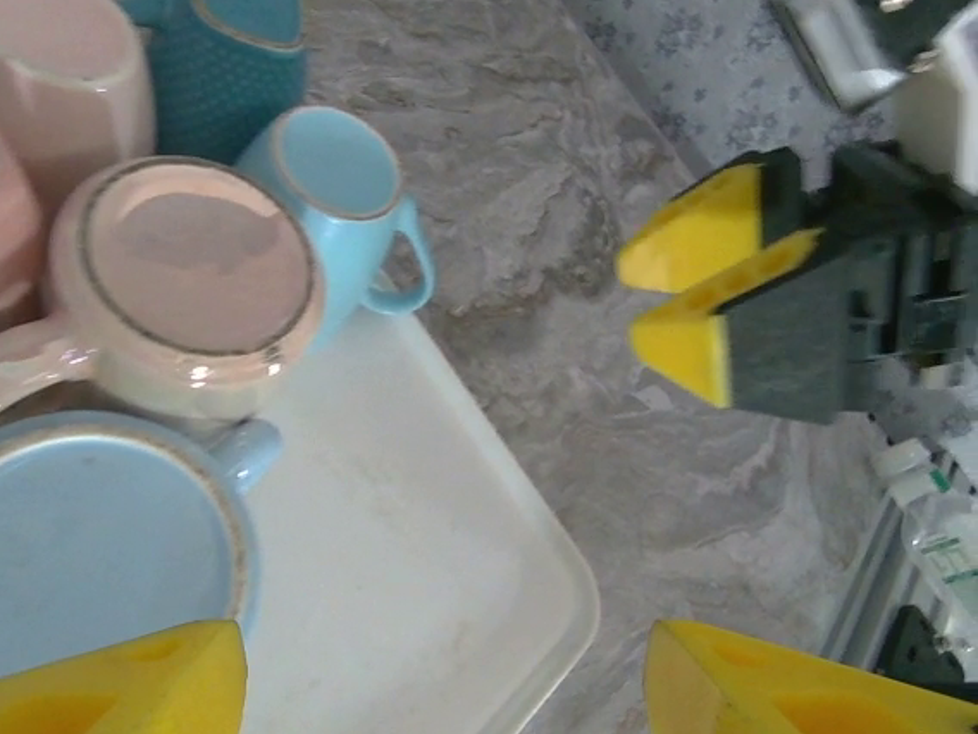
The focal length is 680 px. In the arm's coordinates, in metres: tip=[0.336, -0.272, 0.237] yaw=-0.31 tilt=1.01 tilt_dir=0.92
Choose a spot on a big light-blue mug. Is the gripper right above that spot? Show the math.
Big light-blue mug: pixel (68, 567)
Going straight down, the gripper lands at: (190, 717)
Offset right in the picture ≈ -0.053 m
Offset up in the picture ≈ 0.034 m
Picture right, in the arm's axes = (cos(yaw), sin(yaw)) = (cos(-0.31), sin(-0.31)) = (0.952, -0.305)
Picture up, in the arm's axes = (-sin(yaw), cos(yaw)) = (0.305, 0.952)
Move = offset right * picture right + offset up * picture up = -0.053 * (0.952, -0.305) + 0.034 * (0.305, 0.952) = (-0.040, 0.049) m
Target = tip + move = (0.336, -0.272) + (-0.040, 0.049) = (0.296, -0.223) m
Length of the move = sqrt((-0.040)^2 + 0.049^2) = 0.063 m
Lined up (within 0.02 m)? 0.063 >= 0.02, so no
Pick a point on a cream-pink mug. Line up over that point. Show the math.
Cream-pink mug: pixel (193, 273)
Going straight down, the gripper lands at: (190, 717)
Offset right in the picture ≈ -0.038 m
Offset up in the picture ≈ 0.120 m
Picture right, in the arm's axes = (cos(yaw), sin(yaw)) = (cos(-0.31), sin(-0.31)) = (0.952, -0.305)
Picture up, in the arm's axes = (-sin(yaw), cos(yaw)) = (0.305, 0.952)
Move = offset right * picture right + offset up * picture up = -0.038 * (0.952, -0.305) + 0.120 * (0.305, 0.952) = (0.000, 0.126) m
Target = tip + move = (0.336, -0.272) + (0.000, 0.126) = (0.336, -0.146) m
Length of the move = sqrt(0.000^2 + 0.126^2) = 0.126 m
Already lined up (within 0.02 m)? 0.126 >= 0.02, so no
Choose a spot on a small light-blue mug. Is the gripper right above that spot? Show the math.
Small light-blue mug: pixel (343, 181)
Going straight down, the gripper lands at: (190, 717)
Offset right in the picture ≈ 0.010 m
Offset up in the picture ≈ 0.191 m
Picture right, in the arm's axes = (cos(yaw), sin(yaw)) = (cos(-0.31), sin(-0.31)) = (0.952, -0.305)
Picture up, in the arm's axes = (-sin(yaw), cos(yaw)) = (0.305, 0.952)
Move = offset right * picture right + offset up * picture up = 0.010 * (0.952, -0.305) + 0.191 * (0.305, 0.952) = (0.068, 0.179) m
Target = tip + move = (0.336, -0.272) + (0.068, 0.179) = (0.404, -0.093) m
Length of the move = sqrt(0.068^2 + 0.179^2) = 0.191 m
Lined up (within 0.02 m)? 0.191 >= 0.02, so no
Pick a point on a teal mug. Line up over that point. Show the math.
Teal mug: pixel (229, 50)
Going straight down, the gripper lands at: (190, 717)
Offset right in the picture ≈ -0.043 m (measured parallel to the ground, though from here the point appears right of the landing spot)
Offset up in the picture ≈ 0.241 m
Picture right, in the arm's axes = (cos(yaw), sin(yaw)) = (cos(-0.31), sin(-0.31)) = (0.952, -0.305)
Picture up, in the arm's axes = (-sin(yaw), cos(yaw)) = (0.305, 0.952)
Move = offset right * picture right + offset up * picture up = -0.043 * (0.952, -0.305) + 0.241 * (0.305, 0.952) = (0.033, 0.243) m
Target = tip + move = (0.336, -0.272) + (0.033, 0.243) = (0.369, -0.029) m
Length of the move = sqrt(0.033^2 + 0.243^2) = 0.245 m
Already lined up (within 0.02 m)? 0.245 >= 0.02, so no
